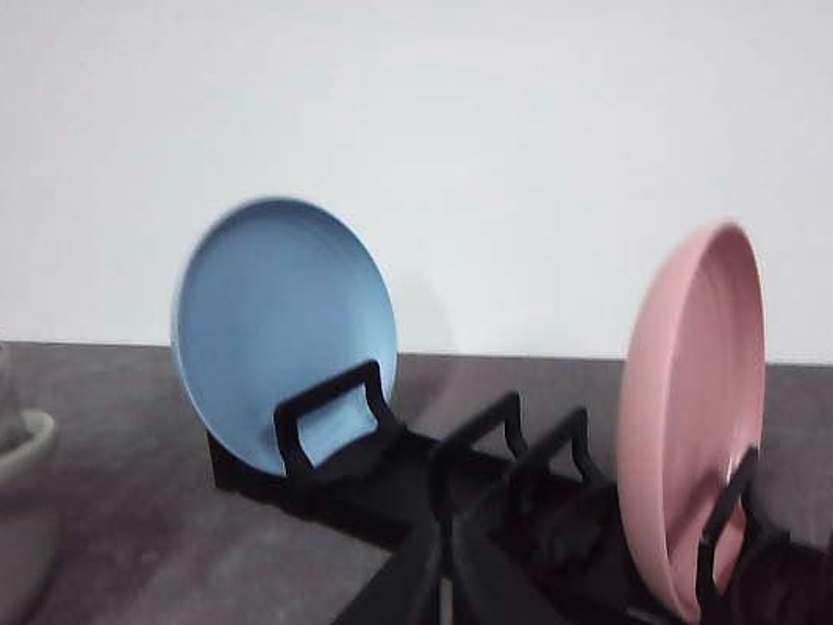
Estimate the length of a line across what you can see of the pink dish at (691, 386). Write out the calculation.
Physical size ≈ 17.2 cm
Opposite edges: (674, 611), (706, 227)
Apparent size = √((706 − 674)² + (611 − 227)²) = 385 px
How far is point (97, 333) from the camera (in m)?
0.839
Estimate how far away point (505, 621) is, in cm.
8.8
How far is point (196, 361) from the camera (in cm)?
44.1
